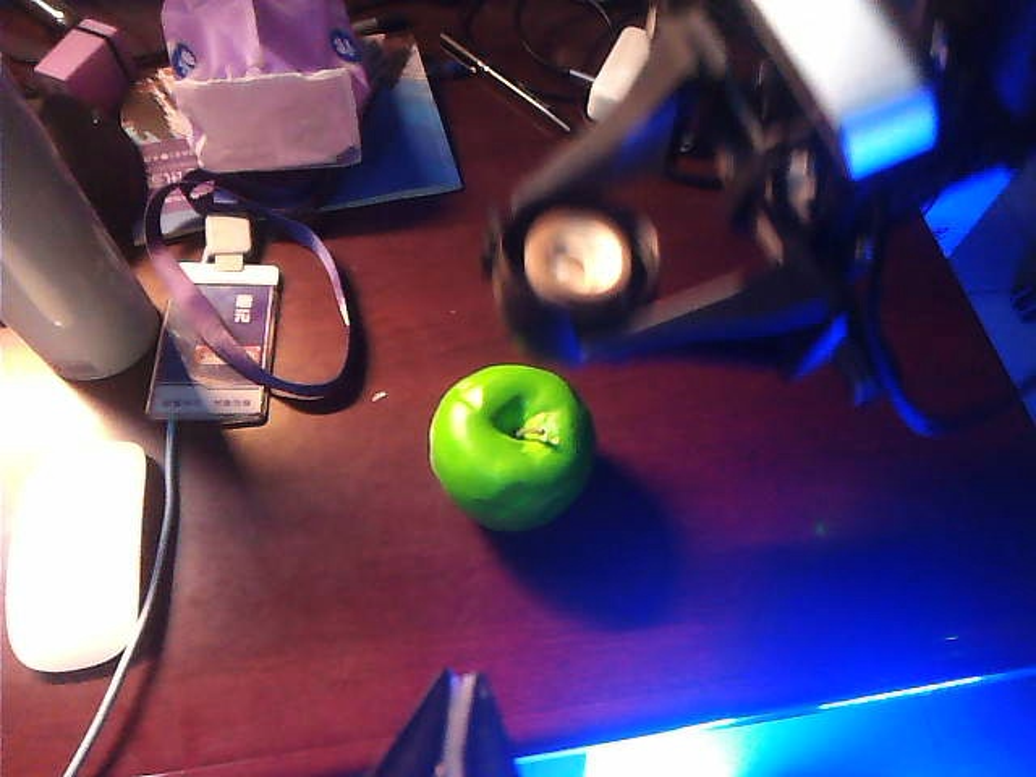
width across the apple = 7.7 cm.
the cap range from camera = 27.5 cm.
the apple depth value = 33.3 cm.
estimated depth of the purple lanyard = 42.1 cm.
range the cap seen at [575, 264] to the apple seen at [513, 445] = 9.6 cm.
